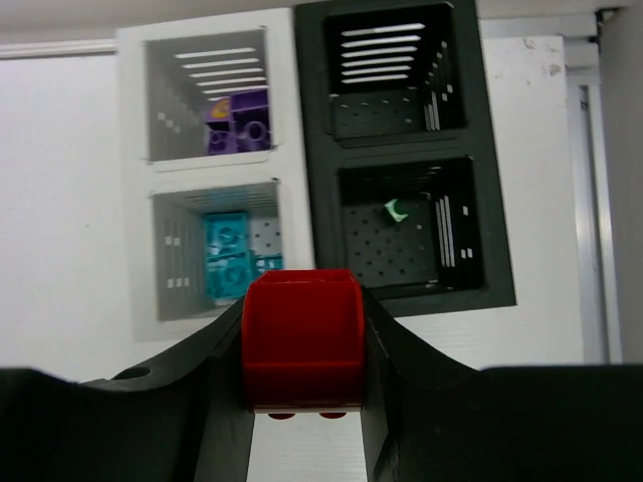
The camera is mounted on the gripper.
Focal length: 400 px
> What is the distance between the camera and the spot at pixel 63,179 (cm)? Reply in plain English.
Relative to the camera, the spot at pixel 63,179 sits at a depth of 36.7 centimetres.
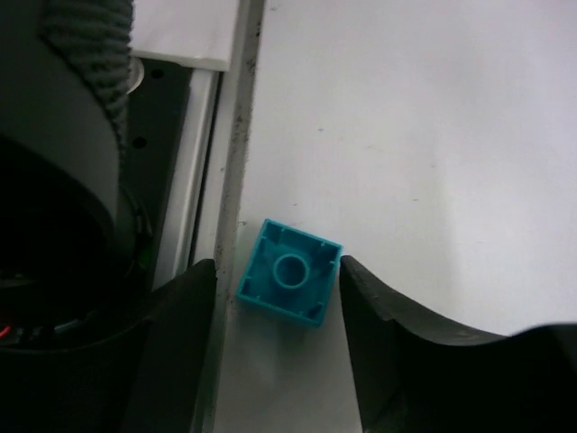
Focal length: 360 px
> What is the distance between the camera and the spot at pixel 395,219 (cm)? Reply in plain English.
Relative to the camera, the spot at pixel 395,219 sits at a depth of 17.1 centimetres.
